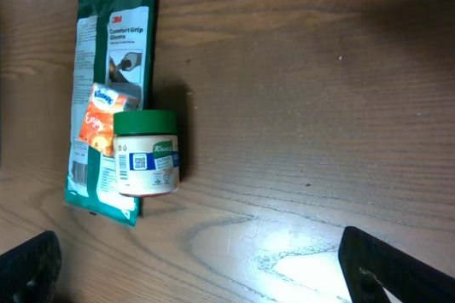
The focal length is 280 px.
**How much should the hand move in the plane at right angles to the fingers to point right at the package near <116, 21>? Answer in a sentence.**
For the TCP to aim directly at the package near <116, 21>, the required in-plane correction is 0.097 m left and 0.077 m up.

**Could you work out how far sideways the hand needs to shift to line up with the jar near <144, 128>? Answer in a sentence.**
Compared with the fingertips, the jar sits off to the side by 0.049 m left.

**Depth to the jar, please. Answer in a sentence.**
The image puts the jar at a depth of 0.263 m.

